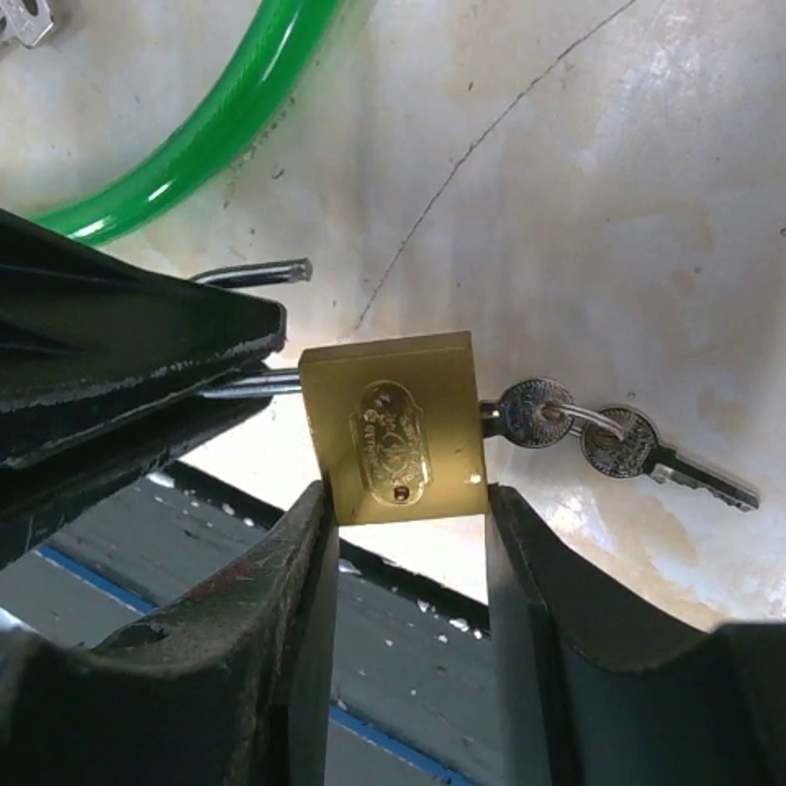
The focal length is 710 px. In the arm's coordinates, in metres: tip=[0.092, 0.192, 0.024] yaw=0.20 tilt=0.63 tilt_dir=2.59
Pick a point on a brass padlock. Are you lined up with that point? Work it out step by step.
Brass padlock: at (392, 400)
Spot straight below the gripper: (423, 495)
Gap right in the picture ≈ 0.002 m
Gap up in the picture ≈ 0.028 m
Picture right, in the arm's axes = (cos(yaw), sin(yaw)) = (cos(0.20), sin(0.20)) = (0.980, 0.199)
Picture up, in the arm's axes = (-sin(yaw), cos(yaw)) = (-0.199, 0.980)
Move = gap right · picture right + gap up · picture up = 0.002 · (0.980, 0.199) + 0.028 · (-0.199, 0.980) = (-0.004, 0.028) m
Target = tip + move = (0.092, 0.192) + (-0.004, 0.028) = (0.088, 0.220) m
Length of the move = √((-0.004)² + 0.028²) = 0.028 m
Lined up (within 0.02 m)? 0.028 ≥ 0.02, so no
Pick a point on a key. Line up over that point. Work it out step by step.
Key: at (632, 457)
Spot straight below the gripper: (423, 495)
Gap right in the picture ≈ 0.040 m
Gap up in the picture ≈ 0.014 m
Picture right, in the arm's axes = (cos(yaw), sin(yaw)) = (cos(0.20), sin(0.20)) = (0.980, 0.199)
Picture up, in the arm's axes = (-sin(yaw), cos(yaw)) = (-0.199, 0.980)
Move = gap right · picture right + gap up · picture up = 0.040 · (0.980, 0.199) + 0.014 · (-0.199, 0.980) = (0.036, 0.022) m
Target = tip + move = (0.092, 0.192) + (0.036, 0.022) = (0.128, 0.214) m
Length of the move = √(0.036² + 0.022²) = 0.042 m
Already lined up (within 0.02 m)? 0.042 ≥ 0.02, so no
